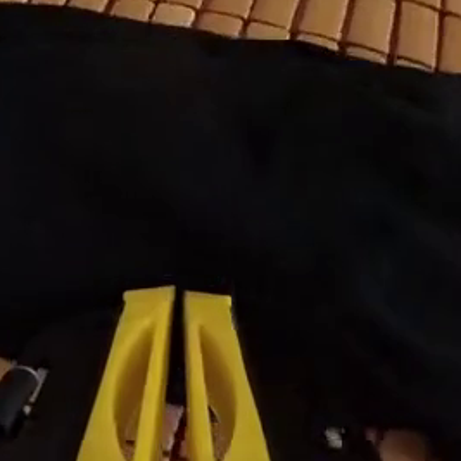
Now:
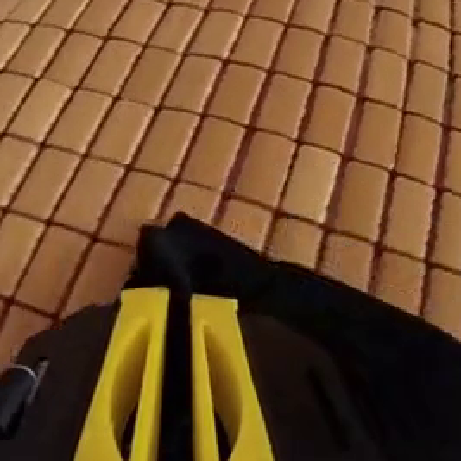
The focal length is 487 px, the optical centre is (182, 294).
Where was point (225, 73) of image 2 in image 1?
out of view
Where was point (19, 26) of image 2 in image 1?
out of view
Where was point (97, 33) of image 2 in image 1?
out of view
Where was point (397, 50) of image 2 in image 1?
out of view
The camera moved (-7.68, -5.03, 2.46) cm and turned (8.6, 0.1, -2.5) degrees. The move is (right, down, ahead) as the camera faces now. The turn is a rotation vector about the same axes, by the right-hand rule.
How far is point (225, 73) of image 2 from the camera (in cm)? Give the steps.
In image 1: out of view, so can't triangulate
Estimated depth ≈ 29.2 cm
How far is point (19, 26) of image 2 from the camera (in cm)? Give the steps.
In image 1: out of view, so can't triangulate
Estimated depth ≈ 31.8 cm
